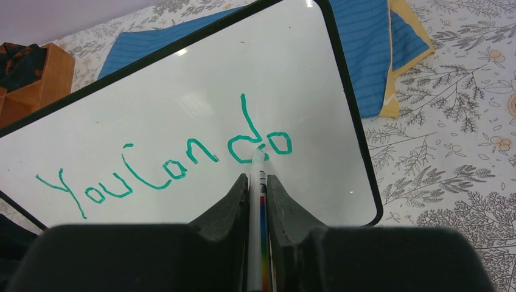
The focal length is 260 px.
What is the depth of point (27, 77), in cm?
45.2
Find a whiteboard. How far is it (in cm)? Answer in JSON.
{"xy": [241, 92], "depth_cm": 17.4}
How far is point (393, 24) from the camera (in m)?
0.33
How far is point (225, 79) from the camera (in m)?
0.17
